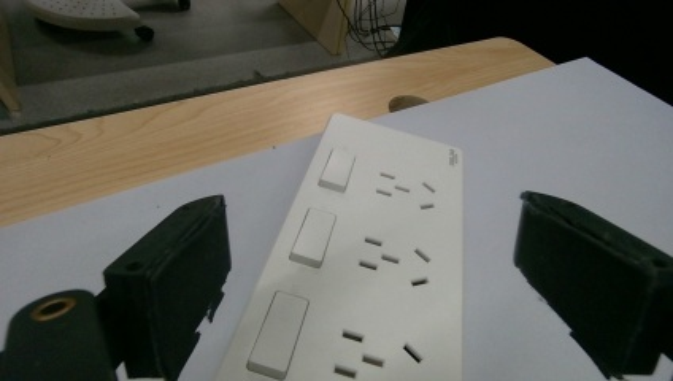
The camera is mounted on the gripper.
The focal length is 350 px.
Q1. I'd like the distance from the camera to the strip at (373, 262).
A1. 15.1 cm.

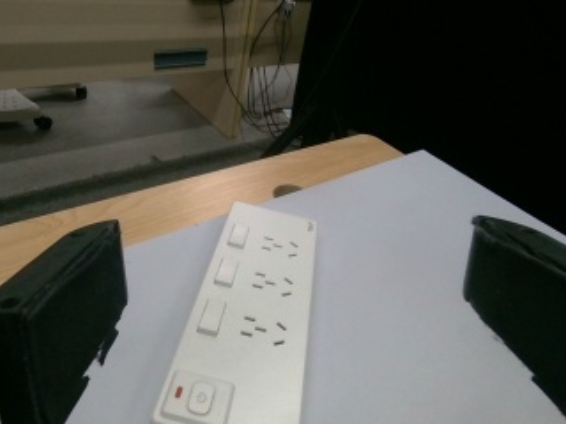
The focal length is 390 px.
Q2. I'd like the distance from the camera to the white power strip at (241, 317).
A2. 27.4 cm.

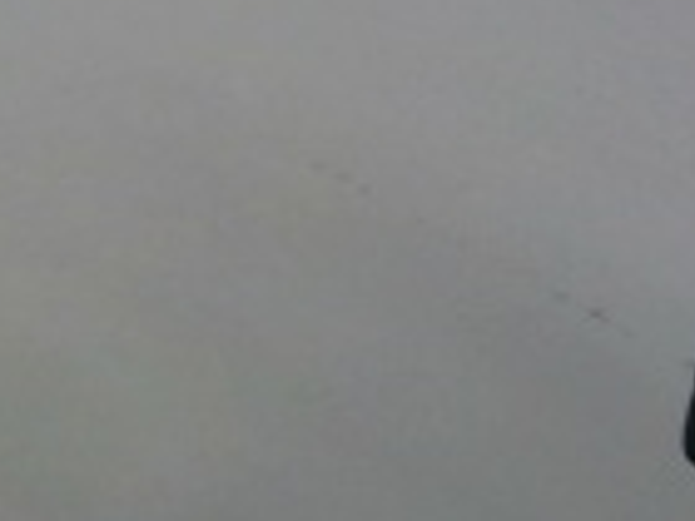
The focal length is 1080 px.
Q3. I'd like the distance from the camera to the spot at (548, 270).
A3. 19.2 cm.

